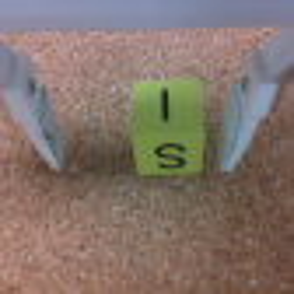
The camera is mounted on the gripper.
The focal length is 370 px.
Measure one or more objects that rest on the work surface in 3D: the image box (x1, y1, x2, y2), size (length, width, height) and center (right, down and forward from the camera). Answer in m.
- green letter cube: [130, 77, 206, 175], [0.034, 0.033, 0.036], [0.012, -0.008, 0.185] m

